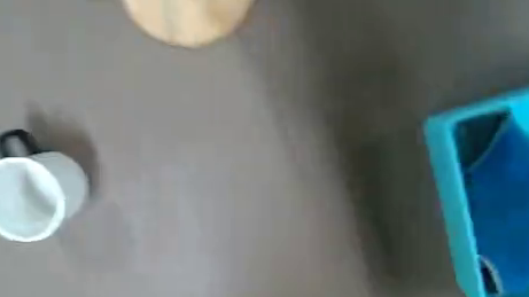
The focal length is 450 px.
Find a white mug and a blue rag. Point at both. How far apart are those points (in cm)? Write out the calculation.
White mug: pixel (30, 190), depth: about 56.7 cm
Blue rag: pixel (506, 187), depth: about 47.7 cm
Difference across the image: about 55.5 cm
Depth difference = 56.7 - 47.7 = 9.0 cm
Straight-line distance = sqrt(difference across the image^2 + depth difference^2) = sqrt(55.5^2 + 9.0^2) = 56.2 cm
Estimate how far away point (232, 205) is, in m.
0.549
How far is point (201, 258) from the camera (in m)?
0.569
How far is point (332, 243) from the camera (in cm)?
55.1
